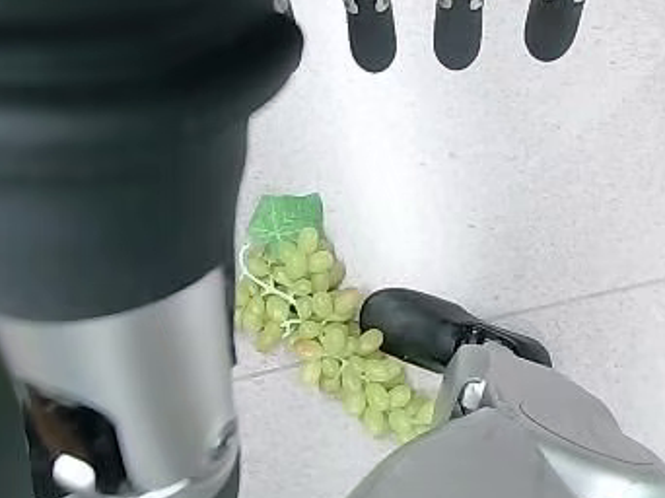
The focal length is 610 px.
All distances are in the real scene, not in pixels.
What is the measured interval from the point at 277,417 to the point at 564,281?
11.71 inches

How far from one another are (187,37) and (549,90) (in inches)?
23.13

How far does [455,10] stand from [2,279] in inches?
5.80

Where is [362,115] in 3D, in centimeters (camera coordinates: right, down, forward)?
(3.1, -13.4, 61.0)

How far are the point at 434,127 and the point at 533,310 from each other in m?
0.200

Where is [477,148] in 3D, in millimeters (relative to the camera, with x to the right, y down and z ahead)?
(142, -98, 586)

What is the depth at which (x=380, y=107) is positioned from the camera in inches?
23.94

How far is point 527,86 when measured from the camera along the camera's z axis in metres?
0.584

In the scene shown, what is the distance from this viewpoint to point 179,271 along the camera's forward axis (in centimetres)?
6.8

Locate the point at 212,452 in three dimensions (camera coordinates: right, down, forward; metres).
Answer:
(-0.016, 0.028, 0.088)

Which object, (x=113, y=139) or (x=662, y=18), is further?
(x=662, y=18)

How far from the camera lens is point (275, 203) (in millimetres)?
597

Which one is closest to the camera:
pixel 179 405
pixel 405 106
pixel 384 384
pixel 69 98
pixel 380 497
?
pixel 69 98

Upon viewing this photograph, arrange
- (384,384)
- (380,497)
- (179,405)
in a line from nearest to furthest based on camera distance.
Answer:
(179,405) < (380,497) < (384,384)

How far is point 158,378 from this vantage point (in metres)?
0.075

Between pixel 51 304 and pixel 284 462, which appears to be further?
pixel 284 462

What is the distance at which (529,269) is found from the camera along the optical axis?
56.6 cm

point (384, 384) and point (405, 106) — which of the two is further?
point (405, 106)

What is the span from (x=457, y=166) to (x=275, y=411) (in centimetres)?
29.2

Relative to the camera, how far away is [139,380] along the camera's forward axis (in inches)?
2.92

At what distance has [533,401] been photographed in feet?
1.138

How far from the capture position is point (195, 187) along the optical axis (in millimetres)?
63
